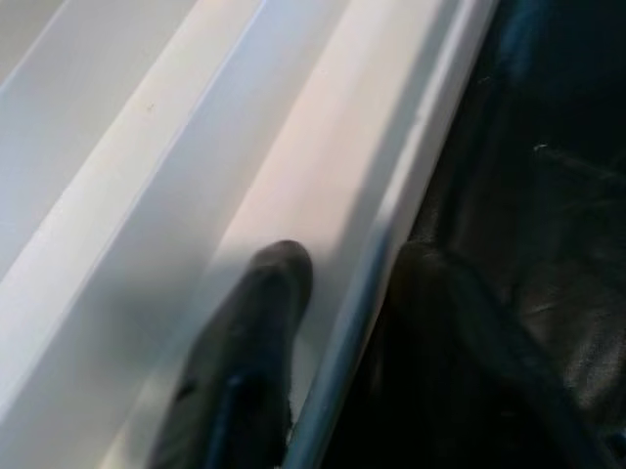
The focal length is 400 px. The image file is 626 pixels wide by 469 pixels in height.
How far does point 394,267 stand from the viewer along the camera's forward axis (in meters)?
0.093

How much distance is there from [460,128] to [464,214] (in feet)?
0.099

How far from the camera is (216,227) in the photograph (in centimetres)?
12.2

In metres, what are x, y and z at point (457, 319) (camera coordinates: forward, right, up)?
(0.065, 0.024, -0.014)

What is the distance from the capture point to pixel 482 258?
9.9cm

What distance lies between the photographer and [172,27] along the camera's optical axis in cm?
16.7

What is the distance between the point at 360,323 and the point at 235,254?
0.048m

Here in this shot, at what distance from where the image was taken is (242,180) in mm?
130

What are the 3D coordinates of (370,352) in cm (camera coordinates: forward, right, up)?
(8.7, 1.2, -2.5)

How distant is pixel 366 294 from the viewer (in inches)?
3.57

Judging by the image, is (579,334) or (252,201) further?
(252,201)

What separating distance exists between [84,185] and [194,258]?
59mm

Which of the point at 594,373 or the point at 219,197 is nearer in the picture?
the point at 594,373

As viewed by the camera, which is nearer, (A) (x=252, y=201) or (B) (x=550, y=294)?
(B) (x=550, y=294)

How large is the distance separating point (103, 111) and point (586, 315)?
0.179 metres

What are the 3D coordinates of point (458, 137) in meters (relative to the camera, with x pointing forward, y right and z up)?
(0.115, 0.043, 0.030)

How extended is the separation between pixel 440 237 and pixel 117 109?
0.135 meters

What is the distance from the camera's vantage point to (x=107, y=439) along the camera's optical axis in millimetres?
99

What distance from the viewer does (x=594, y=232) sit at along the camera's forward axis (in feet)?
0.324

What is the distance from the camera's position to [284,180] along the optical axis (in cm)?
13.0
